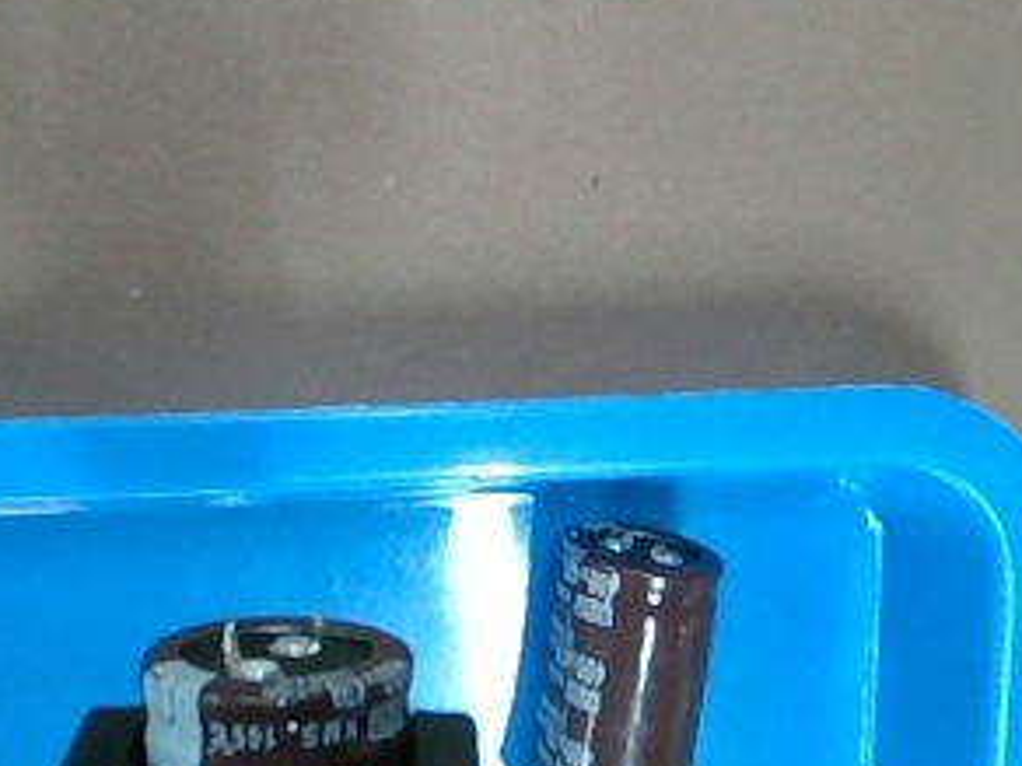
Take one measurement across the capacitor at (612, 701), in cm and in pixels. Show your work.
True size ≈ 2.9 cm
Edge pixels: (539, 690), (698, 714)
Apparent size = √((698 − 539)² + (714 − 690)²) = 161 px
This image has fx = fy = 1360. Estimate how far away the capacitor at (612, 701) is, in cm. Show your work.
Depth = focal length × true size / apparent size = 1360 × 2.9 / 161 = 24.5 cm
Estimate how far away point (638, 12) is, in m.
0.255
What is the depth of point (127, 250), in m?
0.256
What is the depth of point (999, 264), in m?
0.267
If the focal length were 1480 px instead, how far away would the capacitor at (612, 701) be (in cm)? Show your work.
Depth = focal length × true size / apparent size = 1480 × 2.9 / 161 = 26.7 cm
